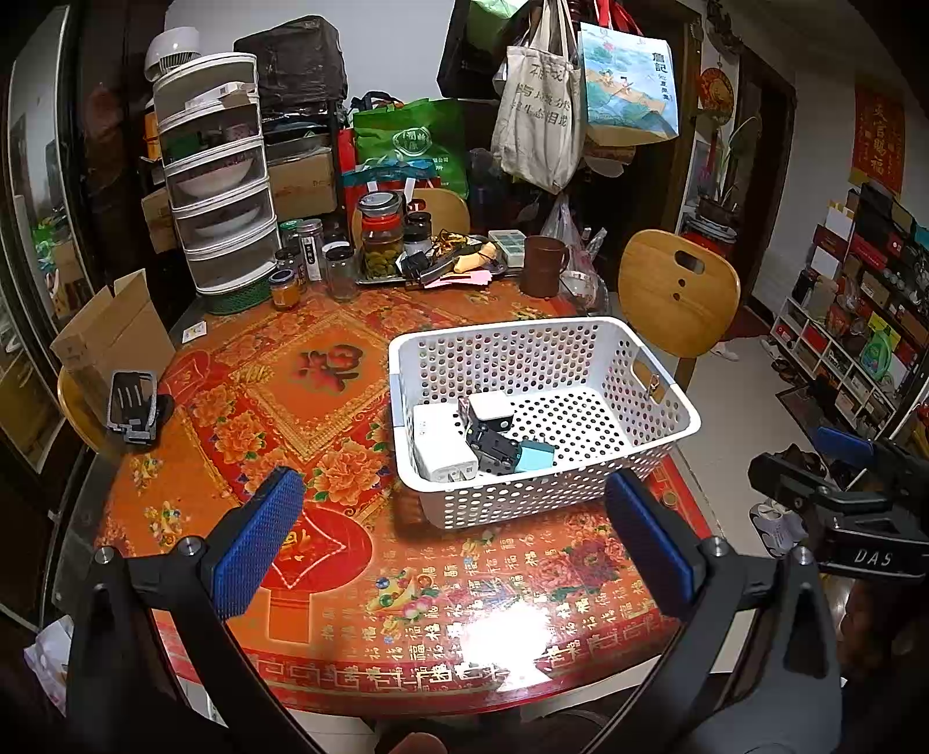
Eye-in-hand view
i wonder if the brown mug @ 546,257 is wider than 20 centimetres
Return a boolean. False
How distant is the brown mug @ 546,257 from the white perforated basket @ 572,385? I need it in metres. Around 0.313 metres.
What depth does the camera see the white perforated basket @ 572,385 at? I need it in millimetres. Estimated at 517 millimetres.
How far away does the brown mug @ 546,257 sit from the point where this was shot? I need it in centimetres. Around 70.0 centimetres.
